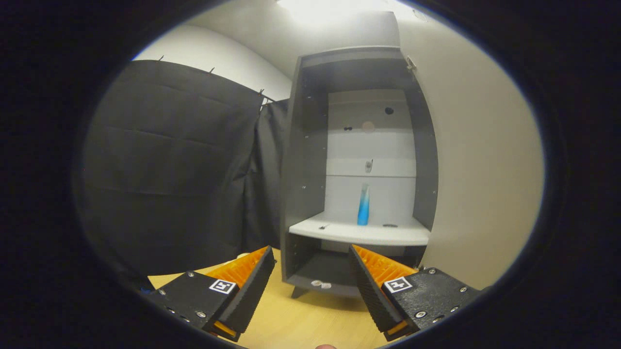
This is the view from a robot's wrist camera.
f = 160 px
Kindly provide the distance between the slim blue bottle at [363, 205] and the white shelf at [359, 233]. Reply in plain English.
Answer: Measured in 3D, the distance from the slim blue bottle at [363, 205] to the white shelf at [359, 233] is 109 millimeters.
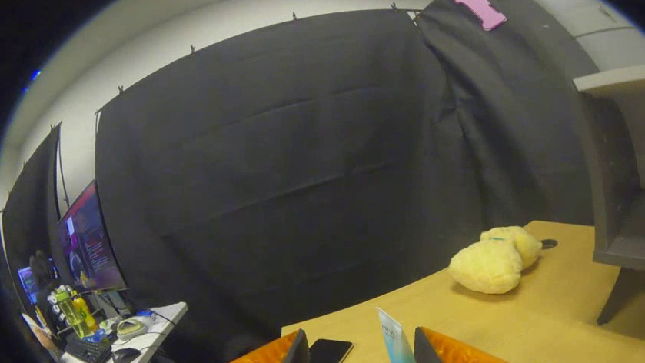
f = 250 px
Kindly provide the distance between the spot at [529, 199] and the yellow plush toy at [494, 261]. Reply in plain English.
Answer: Measured in 3D, the distance from the spot at [529, 199] to the yellow plush toy at [494, 261] is 578 millimeters.
